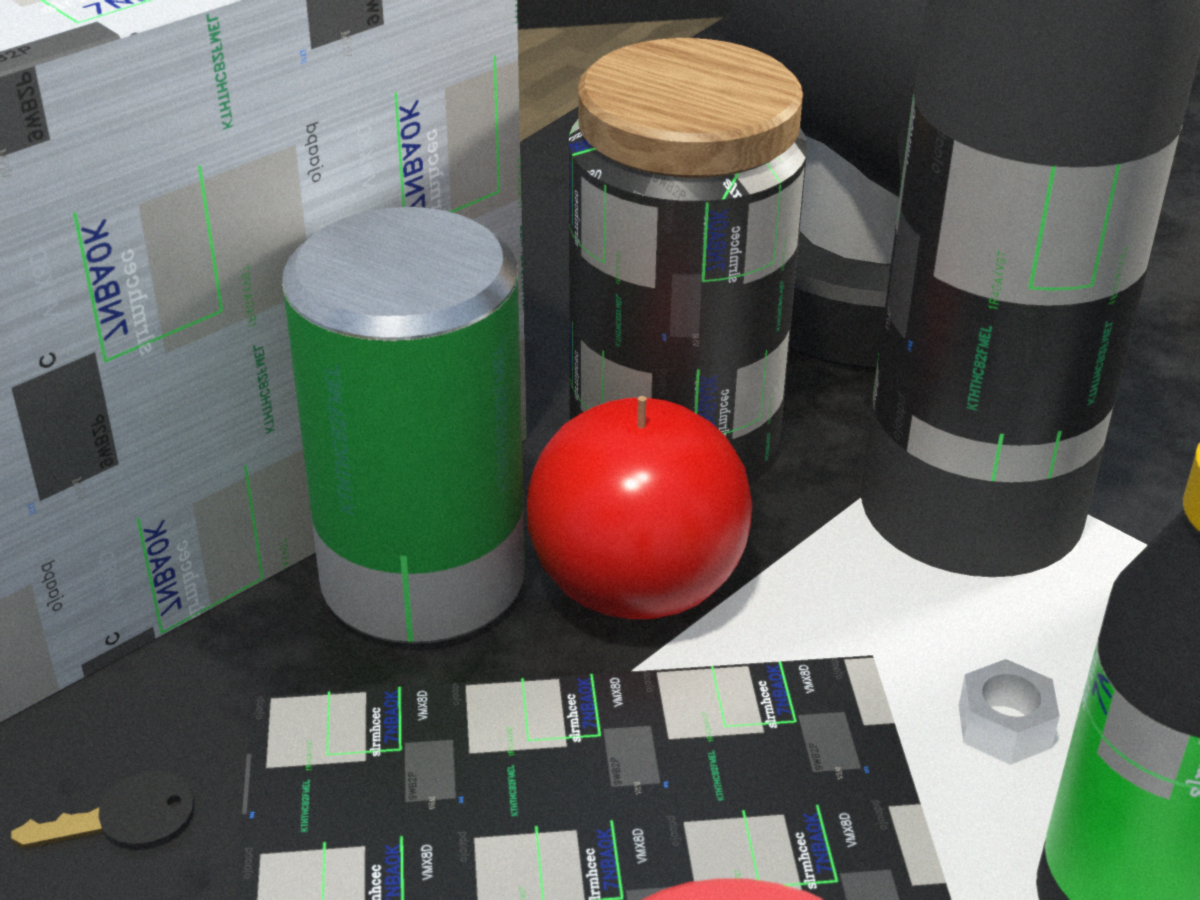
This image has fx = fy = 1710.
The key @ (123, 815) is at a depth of 473 mm.
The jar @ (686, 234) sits 520 mm from the camera.
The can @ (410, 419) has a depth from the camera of 472 mm.
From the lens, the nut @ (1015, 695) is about 506 mm away.
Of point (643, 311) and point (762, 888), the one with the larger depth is point (643, 311).
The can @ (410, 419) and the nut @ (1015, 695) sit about 196 mm from each other.
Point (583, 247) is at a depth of 545 mm.
